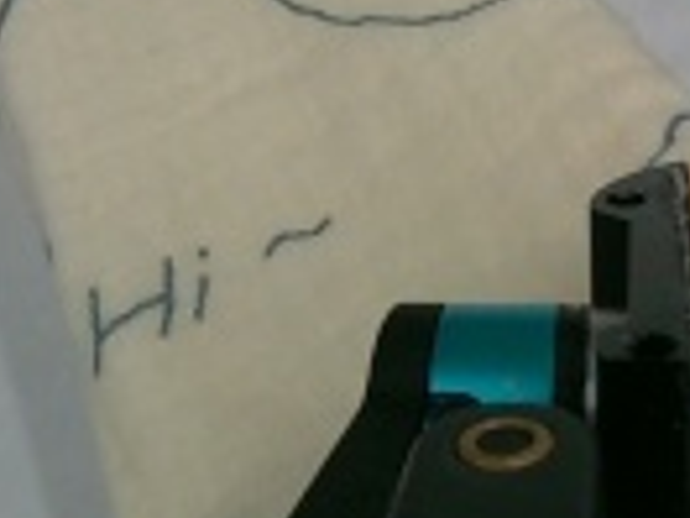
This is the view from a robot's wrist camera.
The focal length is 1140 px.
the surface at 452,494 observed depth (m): 0.065
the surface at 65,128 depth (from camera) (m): 0.155
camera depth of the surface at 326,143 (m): 0.133
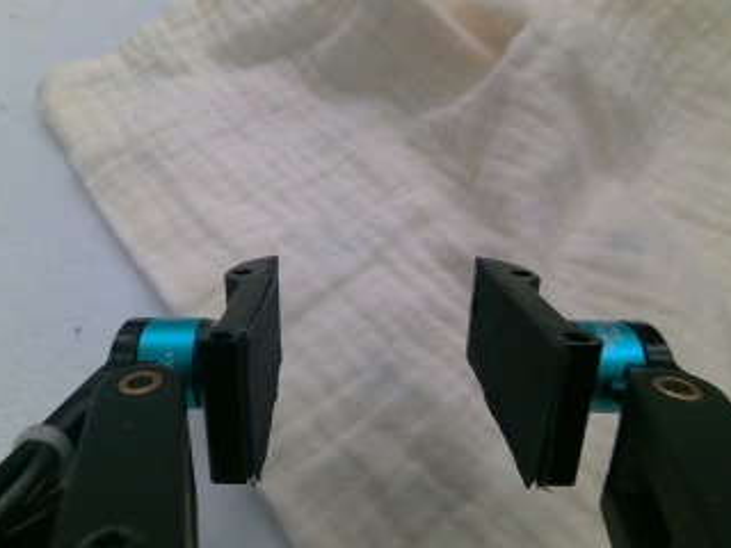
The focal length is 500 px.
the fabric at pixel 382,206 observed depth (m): 0.169
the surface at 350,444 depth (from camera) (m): 0.123
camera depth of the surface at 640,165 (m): 0.186
